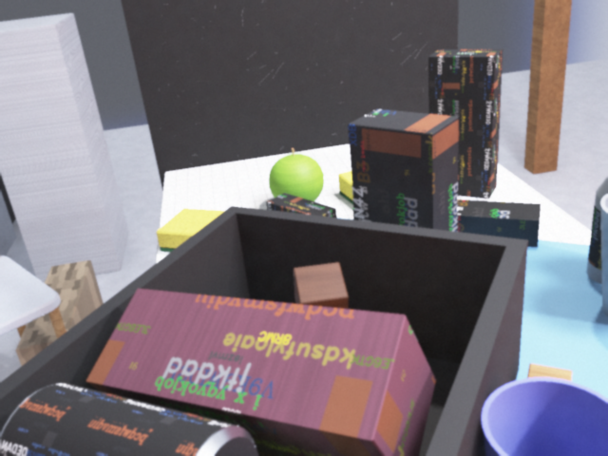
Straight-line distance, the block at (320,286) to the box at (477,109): 41.4 centimetres.
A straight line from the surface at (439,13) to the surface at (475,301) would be 65.4 centimetres long.
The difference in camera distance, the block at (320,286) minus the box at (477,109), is -30.8 centimetres.
